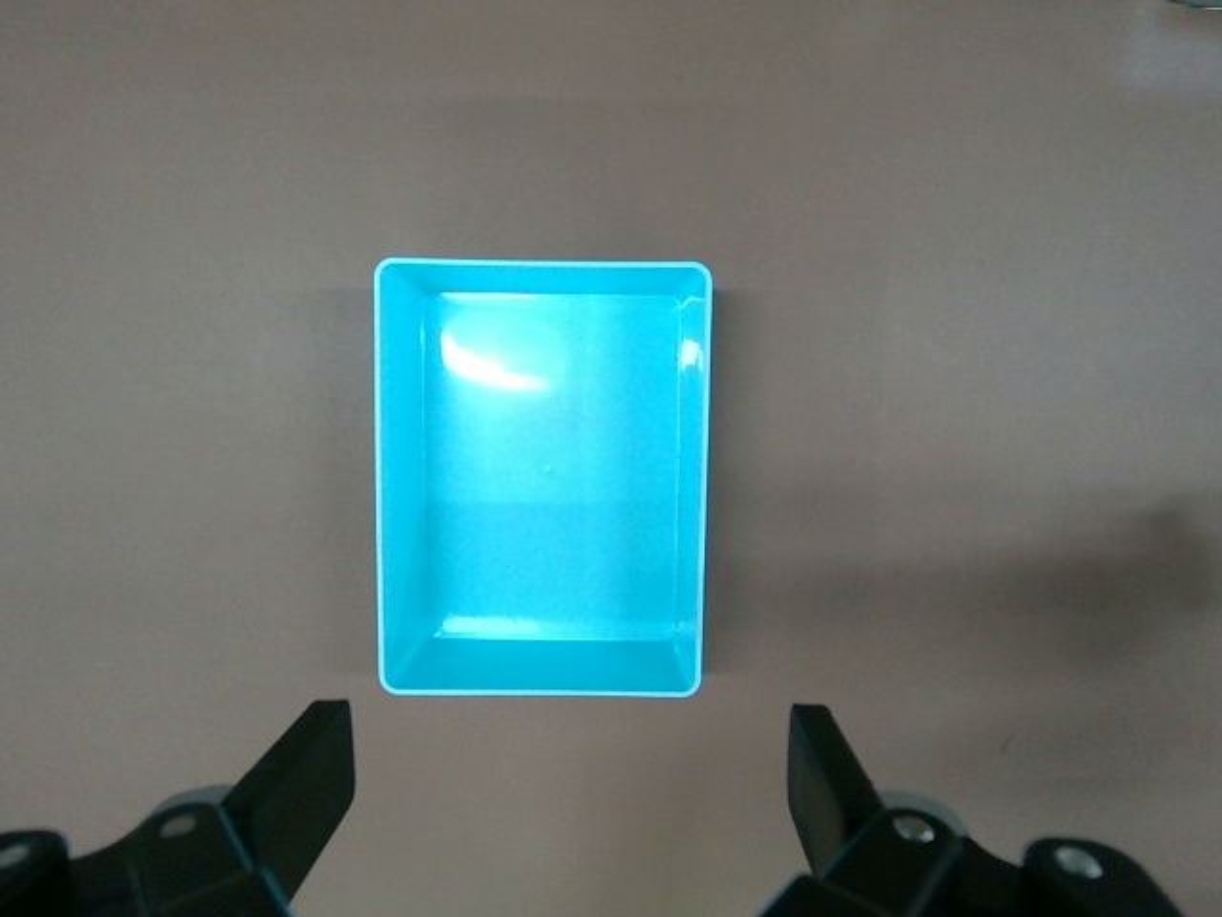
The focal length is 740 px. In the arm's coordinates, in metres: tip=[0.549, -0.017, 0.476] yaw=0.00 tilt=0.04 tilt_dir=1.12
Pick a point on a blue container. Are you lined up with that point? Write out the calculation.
Blue container: at (695, 476)
Going straight down, the gripper lands at: (596, 511)
Error right in the picture ≈ 0.080 m
Error up in the picture ≈ 0.032 m
Picture right, in the arm's axes = (cos(yaw), sin(yaw)) = (cos(0.00), sin(0.00)) = (1.000, 0.000)
Picture up, in the arm's axes = (-sin(yaw), cos(yaw)) = (0.000, 1.000)
Move = error right * picture right + error up * picture up = 0.080 * (1.000, 0.000) + 0.032 * (0.000, 1.000) = (0.080, 0.032) m
Target = tip + move = (0.549, -0.017) + (0.080, 0.032) = (0.629, 0.015) m
Length of the move = sqrt(0.080^2 + 0.032^2) = 0.086 m
Lined up (within 0.02 m)? 0.086 >= 0.02, so no
